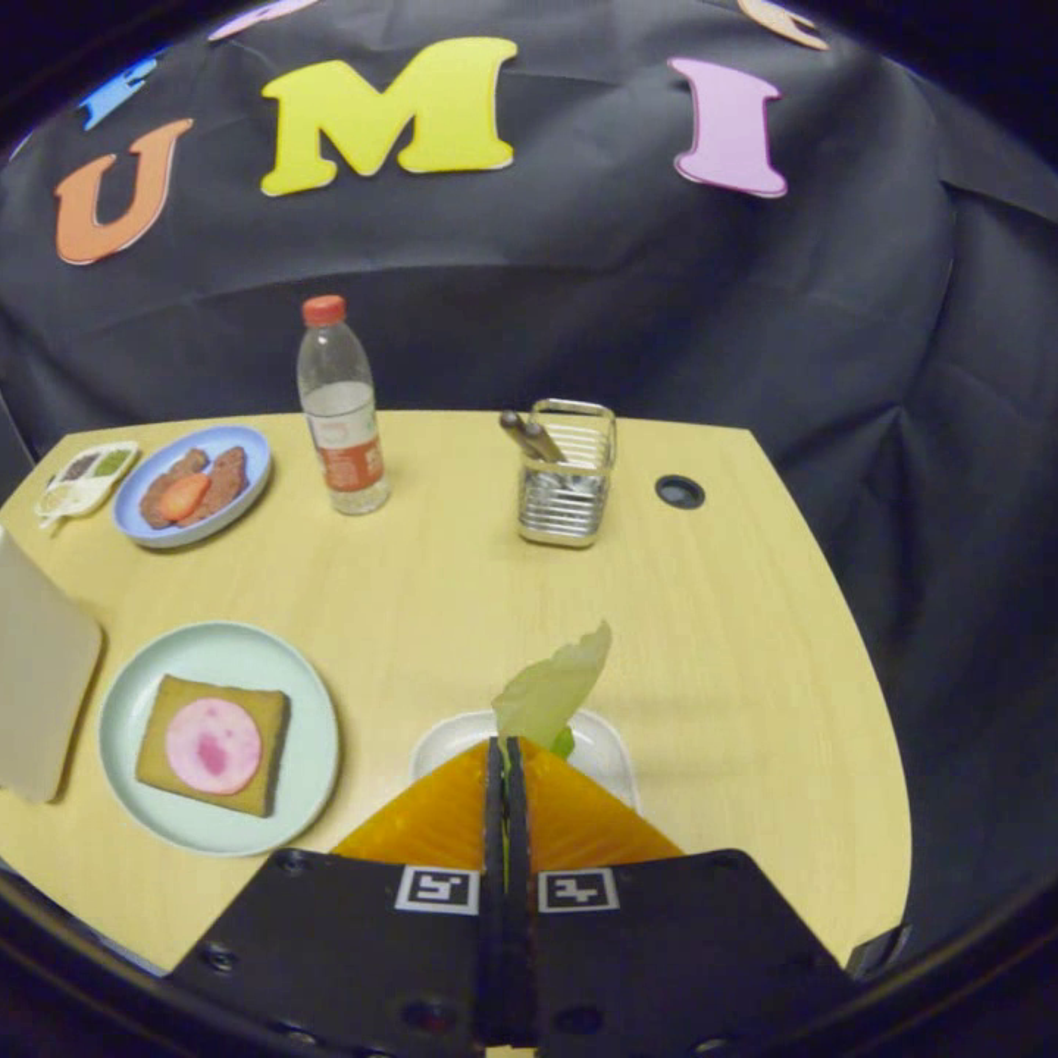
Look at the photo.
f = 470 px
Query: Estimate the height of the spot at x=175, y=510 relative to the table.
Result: 3 cm
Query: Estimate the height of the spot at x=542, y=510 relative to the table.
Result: 3 cm
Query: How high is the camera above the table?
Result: 32 cm
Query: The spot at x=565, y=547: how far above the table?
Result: 0 cm
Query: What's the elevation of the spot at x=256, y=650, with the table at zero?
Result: 2 cm
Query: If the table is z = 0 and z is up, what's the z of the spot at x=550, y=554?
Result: 0 cm
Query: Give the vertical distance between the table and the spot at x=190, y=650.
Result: 2 cm
